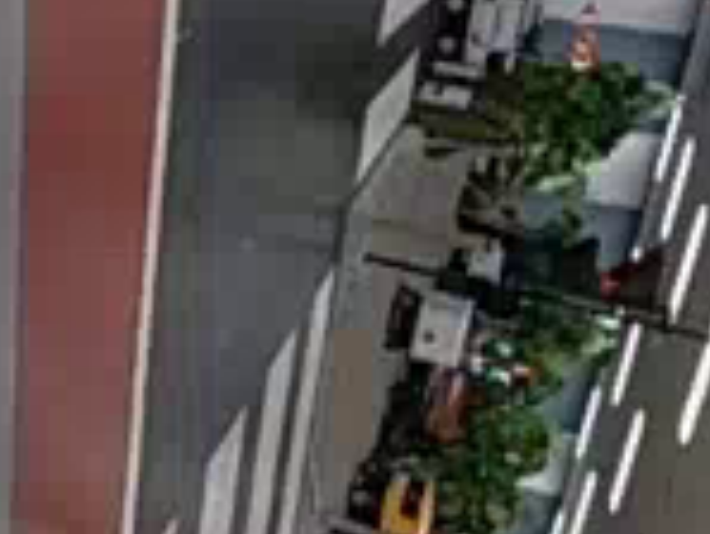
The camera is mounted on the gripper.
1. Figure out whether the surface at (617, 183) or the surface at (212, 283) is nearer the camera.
The surface at (212, 283)
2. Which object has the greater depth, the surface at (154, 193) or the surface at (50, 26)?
The surface at (154, 193)
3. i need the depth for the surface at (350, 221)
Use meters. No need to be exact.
6.9 m
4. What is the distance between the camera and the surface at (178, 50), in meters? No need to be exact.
3.2 m
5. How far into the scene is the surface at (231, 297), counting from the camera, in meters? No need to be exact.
4.6 m
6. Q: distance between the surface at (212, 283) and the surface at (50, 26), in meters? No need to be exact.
2.0 m
